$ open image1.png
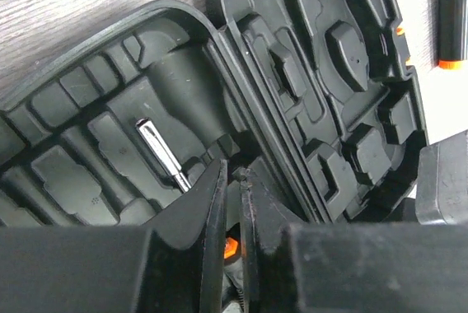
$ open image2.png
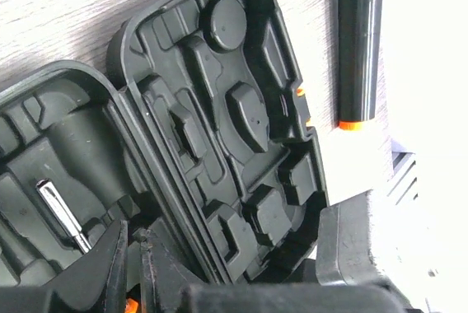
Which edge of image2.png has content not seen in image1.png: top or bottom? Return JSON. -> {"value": "top"}
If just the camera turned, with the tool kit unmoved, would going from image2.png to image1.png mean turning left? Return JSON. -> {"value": "yes"}
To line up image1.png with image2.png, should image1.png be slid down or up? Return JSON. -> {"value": "down"}
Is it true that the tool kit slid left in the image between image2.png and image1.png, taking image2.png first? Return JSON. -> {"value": "no"}
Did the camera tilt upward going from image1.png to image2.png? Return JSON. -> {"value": "yes"}
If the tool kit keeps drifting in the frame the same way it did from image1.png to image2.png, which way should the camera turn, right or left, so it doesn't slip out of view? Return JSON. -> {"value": "left"}
